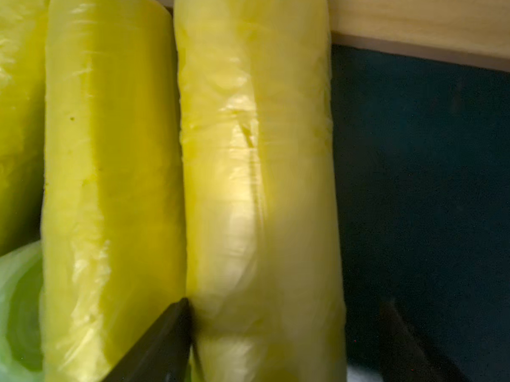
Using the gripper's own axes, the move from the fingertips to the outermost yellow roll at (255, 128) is 1.1 cm to the left, 5.8 cm up and 1.7 cm forward.
